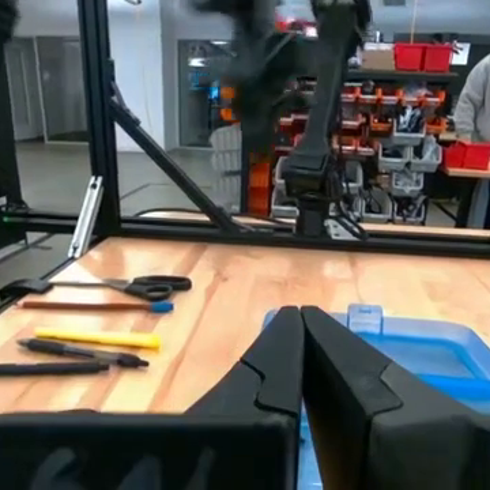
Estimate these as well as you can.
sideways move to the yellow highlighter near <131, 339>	13.8 cm left
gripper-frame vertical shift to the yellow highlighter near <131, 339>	19.0 cm down
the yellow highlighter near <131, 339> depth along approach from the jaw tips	29.2 cm
